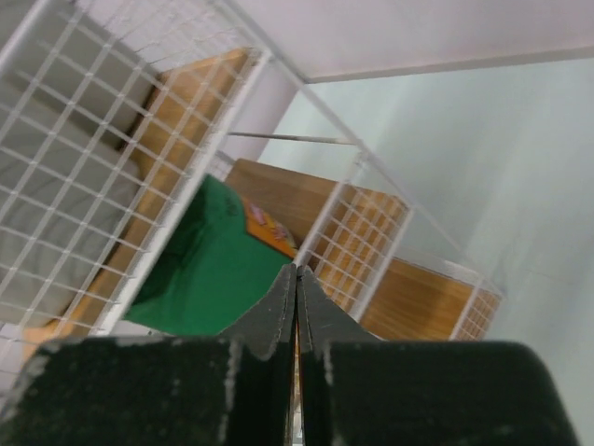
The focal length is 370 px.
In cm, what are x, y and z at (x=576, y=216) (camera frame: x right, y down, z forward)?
(32.2, -0.8, 41.0)

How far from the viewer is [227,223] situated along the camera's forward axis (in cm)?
23.3

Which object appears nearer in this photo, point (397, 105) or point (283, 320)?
point (283, 320)

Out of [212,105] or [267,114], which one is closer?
[212,105]

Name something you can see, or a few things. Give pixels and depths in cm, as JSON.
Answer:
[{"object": "green roll", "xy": [208, 265], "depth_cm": 22.6}]

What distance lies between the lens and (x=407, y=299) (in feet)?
1.658

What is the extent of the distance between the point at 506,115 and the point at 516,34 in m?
0.132

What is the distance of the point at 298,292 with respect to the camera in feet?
0.351

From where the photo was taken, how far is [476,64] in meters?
0.614

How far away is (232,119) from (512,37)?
0.582 m

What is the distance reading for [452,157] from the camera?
0.562 meters

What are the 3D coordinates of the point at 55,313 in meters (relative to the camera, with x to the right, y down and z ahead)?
(-0.111, 0.042, 0.166)

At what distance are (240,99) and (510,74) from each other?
1.824 ft

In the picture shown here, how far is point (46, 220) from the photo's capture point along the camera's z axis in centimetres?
15.2

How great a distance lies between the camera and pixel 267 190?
0.430m

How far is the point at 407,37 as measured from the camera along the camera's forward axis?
0.672 metres

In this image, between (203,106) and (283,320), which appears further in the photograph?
(203,106)

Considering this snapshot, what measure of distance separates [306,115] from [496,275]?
2.041 feet
